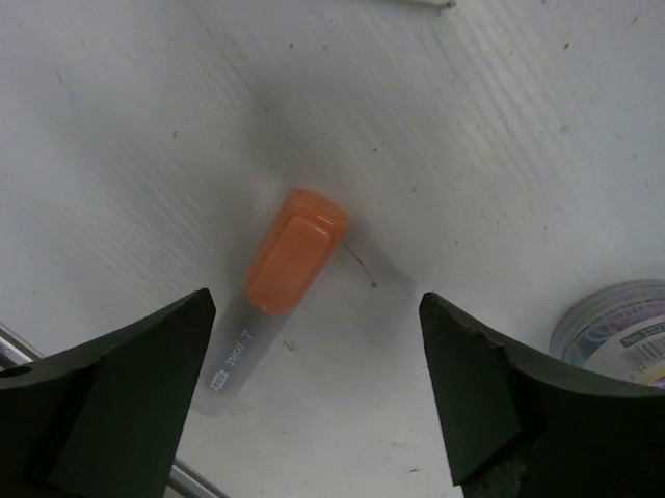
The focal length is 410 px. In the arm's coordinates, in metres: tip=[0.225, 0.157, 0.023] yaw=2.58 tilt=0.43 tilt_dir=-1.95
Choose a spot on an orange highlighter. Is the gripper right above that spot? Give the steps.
Orange highlighter: pixel (310, 227)
Where the gripper would land: (319, 284)
Offset right in the image ≈ -0.001 m
Offset up in the image ≈ 0.030 m
Image right, in the arm's axes = (cos(yaw), sin(yaw)) = (cos(2.58), sin(2.58)) = (-0.846, 0.533)
Image up, in the arm's axes = (-sin(yaw), cos(yaw)) = (-0.533, -0.846)
Move = offset right · image right + offset up · image up = -0.001 · (-0.846, 0.533) + 0.030 · (-0.533, -0.846) = (-0.015, -0.026) m
Goal = tip + move = (0.225, 0.157) + (-0.015, -0.026) = (0.210, 0.131) m
Distance to move = √((-0.015)² + (-0.026)²) = 0.030 m
Lined up (within 0.02 m)? 0.030 ≥ 0.02, so no
